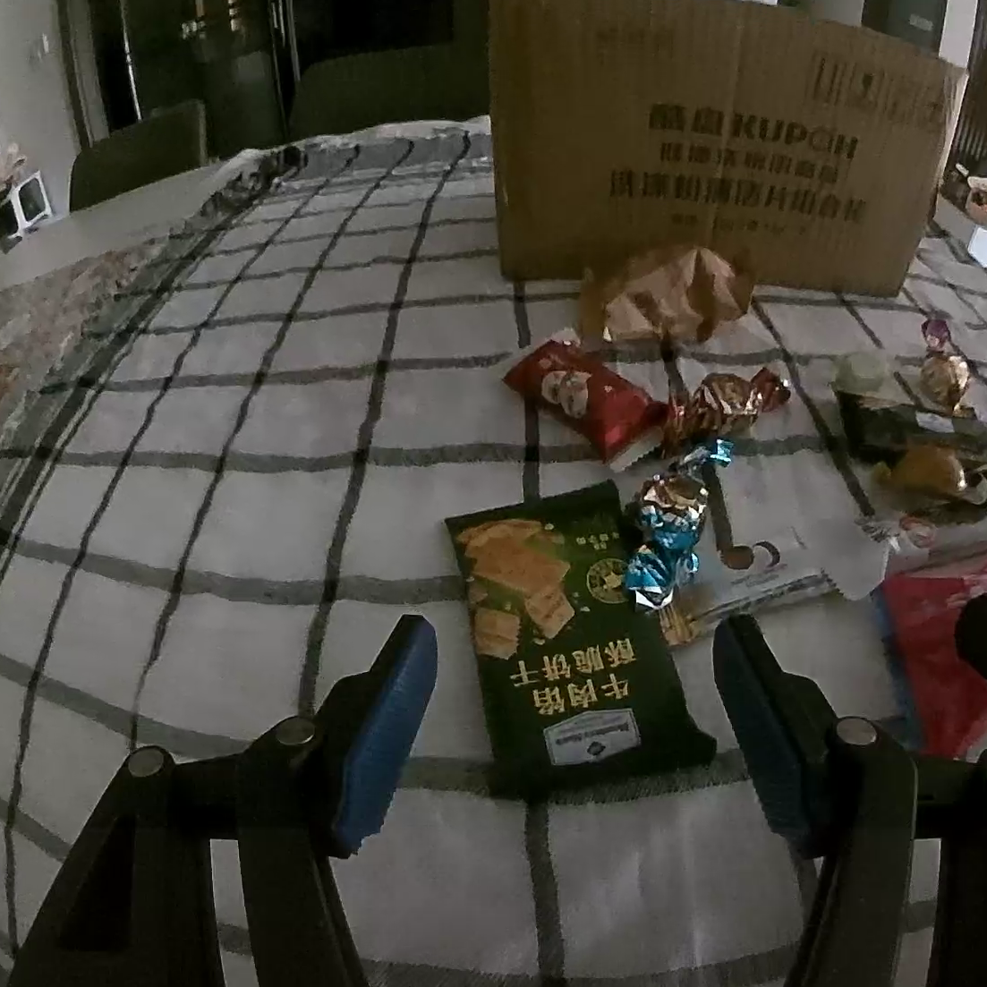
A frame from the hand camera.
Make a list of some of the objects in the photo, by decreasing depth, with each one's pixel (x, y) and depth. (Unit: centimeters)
1. crumpled brown paper: [687, 293]; 20.8 cm
2. brown wrapped candy: [945, 378]; 20.3 cm
3. brown wrapped candy: [722, 404]; 17.9 cm
4. red snack packet: [623, 422]; 17.3 cm
5. brown wrapped candy: [930, 470]; 15.8 cm
6. blue wrapped candy: [671, 506]; 14.8 cm
7. green biscuit packet: [579, 685]; 12.0 cm

